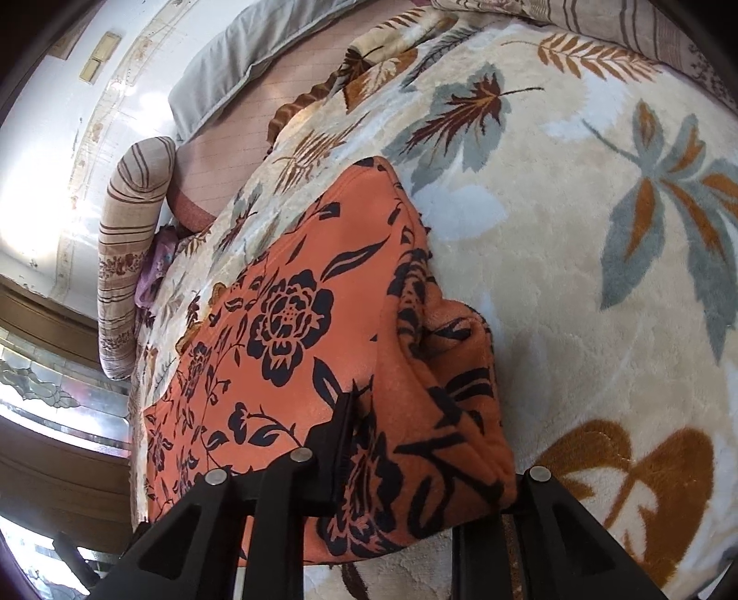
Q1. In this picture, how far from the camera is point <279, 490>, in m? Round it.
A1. 0.06 m or so.

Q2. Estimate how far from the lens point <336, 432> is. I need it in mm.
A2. That's 92 mm.

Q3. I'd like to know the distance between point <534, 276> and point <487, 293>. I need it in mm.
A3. Around 24 mm, point to point.

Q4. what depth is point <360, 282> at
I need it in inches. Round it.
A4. The camera is 6 in from point <360, 282>.

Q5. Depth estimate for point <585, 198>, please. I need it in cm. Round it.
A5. Its depth is about 10 cm.

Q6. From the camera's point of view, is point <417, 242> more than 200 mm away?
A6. no

